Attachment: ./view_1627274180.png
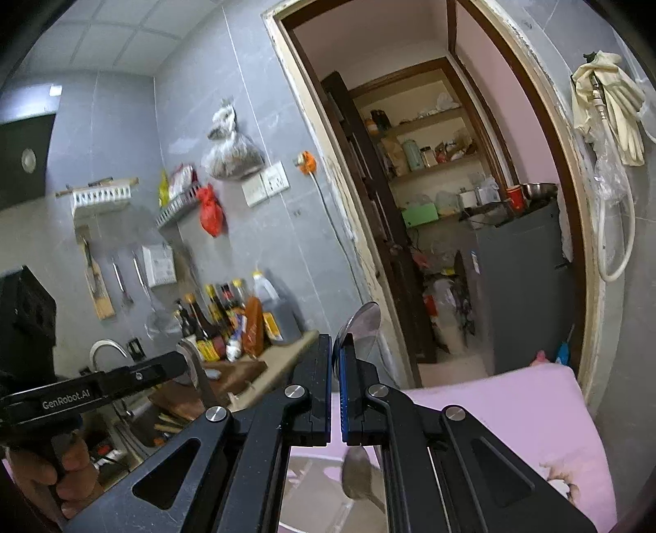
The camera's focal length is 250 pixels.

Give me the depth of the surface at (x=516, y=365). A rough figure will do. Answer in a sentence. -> It's 92 cm away.
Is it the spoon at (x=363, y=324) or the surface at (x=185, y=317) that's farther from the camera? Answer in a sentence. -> The surface at (x=185, y=317) is the farther one.
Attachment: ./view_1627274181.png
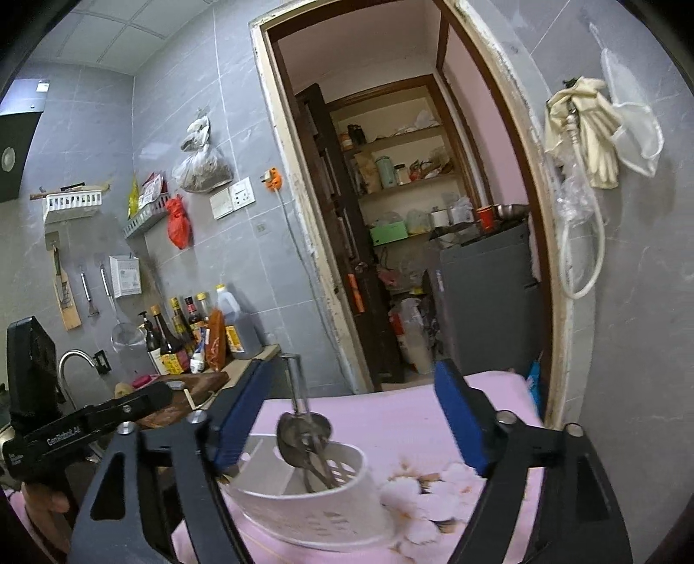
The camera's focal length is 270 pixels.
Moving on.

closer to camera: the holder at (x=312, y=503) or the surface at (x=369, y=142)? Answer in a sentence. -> The holder at (x=312, y=503) is the nearer one.
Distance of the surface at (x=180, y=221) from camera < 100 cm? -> Yep
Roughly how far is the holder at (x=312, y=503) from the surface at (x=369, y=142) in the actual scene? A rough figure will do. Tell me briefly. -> About 212 cm apart.
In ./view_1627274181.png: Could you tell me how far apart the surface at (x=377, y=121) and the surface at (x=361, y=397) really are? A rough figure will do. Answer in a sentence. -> I get 204 cm.
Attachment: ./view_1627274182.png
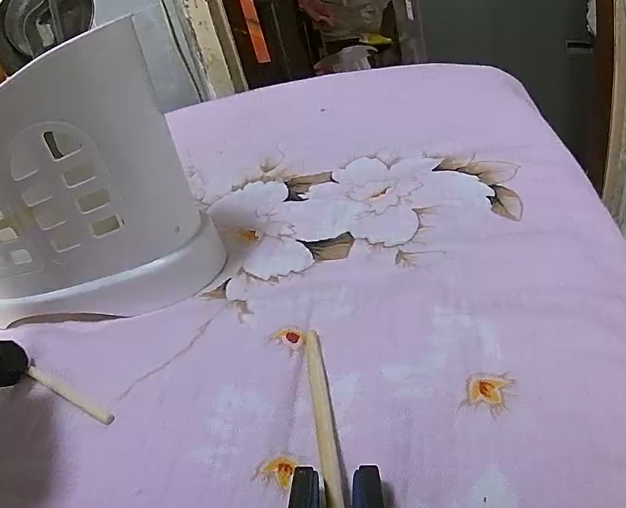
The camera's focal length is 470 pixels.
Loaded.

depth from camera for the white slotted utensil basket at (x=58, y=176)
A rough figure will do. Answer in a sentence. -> Its depth is about 17 cm.
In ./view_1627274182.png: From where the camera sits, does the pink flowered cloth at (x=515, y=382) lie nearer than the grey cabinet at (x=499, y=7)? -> Yep
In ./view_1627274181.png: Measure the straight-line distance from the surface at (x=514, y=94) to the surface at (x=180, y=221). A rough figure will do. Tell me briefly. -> approx 115 cm
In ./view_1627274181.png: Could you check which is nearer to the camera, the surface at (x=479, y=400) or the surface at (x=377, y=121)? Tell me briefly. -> Looks like the surface at (x=479, y=400).
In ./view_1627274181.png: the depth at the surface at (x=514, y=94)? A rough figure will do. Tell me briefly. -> About 50 cm.
